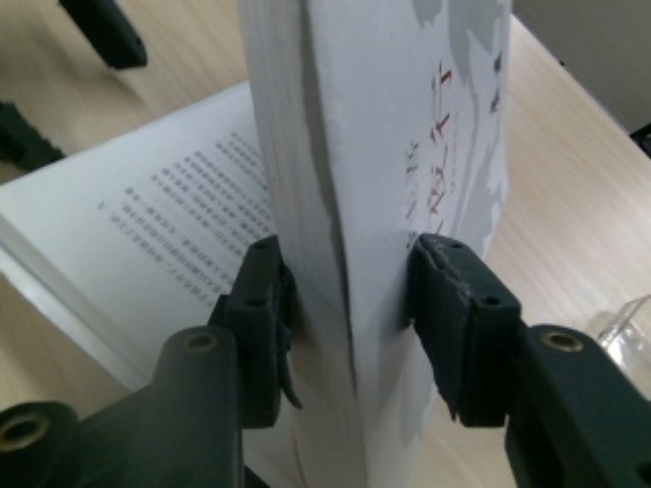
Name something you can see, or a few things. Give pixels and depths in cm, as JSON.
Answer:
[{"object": "flat printed page", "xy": [151, 204], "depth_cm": 19.5}]

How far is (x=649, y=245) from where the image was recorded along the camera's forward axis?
0.353 meters

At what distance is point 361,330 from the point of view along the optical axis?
0.281ft

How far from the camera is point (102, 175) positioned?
0.190 meters

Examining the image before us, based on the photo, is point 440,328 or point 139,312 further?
point 139,312

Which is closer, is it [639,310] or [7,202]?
[7,202]

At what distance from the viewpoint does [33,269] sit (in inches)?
6.54

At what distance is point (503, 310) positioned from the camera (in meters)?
0.073

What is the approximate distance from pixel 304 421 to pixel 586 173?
0.348m

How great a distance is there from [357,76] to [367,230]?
2.7cm

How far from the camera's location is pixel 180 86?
246mm

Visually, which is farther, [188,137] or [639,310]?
[639,310]

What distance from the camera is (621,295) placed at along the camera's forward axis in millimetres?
310

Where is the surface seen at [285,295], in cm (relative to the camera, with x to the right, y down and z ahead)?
(-0.8, 1.1, 9.2)

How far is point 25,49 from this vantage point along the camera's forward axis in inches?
8.61

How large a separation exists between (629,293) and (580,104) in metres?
0.196

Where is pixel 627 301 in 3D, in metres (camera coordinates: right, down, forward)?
(0.210, 0.040, 0.310)

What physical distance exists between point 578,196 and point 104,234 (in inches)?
13.14
